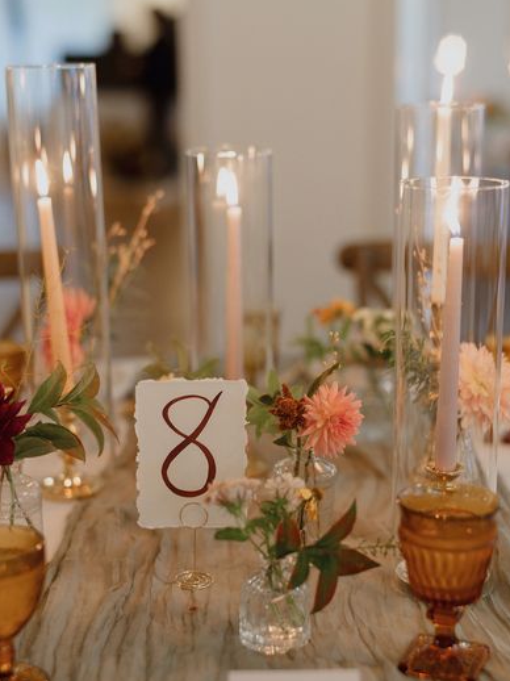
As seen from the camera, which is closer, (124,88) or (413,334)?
(413,334)

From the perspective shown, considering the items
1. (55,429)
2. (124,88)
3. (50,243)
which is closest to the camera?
(55,429)

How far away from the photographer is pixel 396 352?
1216 millimetres

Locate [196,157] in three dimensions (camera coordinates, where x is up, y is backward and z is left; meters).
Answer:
(0.25, -1.50, 0.08)

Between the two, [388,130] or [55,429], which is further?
[388,130]

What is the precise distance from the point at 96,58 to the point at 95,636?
7.18 meters

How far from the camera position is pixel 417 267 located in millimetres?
1215

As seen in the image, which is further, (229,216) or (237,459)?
(229,216)

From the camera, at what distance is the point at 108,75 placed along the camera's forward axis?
768 cm

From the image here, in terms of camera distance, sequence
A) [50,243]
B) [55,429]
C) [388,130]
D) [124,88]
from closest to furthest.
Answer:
[55,429], [50,243], [388,130], [124,88]

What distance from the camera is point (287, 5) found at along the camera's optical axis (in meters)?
3.23

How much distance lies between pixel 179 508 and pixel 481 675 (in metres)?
0.35

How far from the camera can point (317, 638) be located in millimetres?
1028

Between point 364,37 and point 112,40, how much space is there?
15.9 feet

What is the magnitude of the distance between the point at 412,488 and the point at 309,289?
2.44 meters

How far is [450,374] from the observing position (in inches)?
44.5

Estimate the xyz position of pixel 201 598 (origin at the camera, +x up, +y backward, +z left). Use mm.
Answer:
(-262, -1119, 54)

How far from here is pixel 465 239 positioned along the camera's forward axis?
1184mm

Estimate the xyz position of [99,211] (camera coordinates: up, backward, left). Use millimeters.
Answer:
(178, -1532, 214)

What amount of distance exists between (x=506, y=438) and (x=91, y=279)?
2.10ft

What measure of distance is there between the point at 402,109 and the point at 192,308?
41 cm

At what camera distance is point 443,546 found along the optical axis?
3.04ft

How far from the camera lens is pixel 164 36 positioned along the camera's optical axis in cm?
776
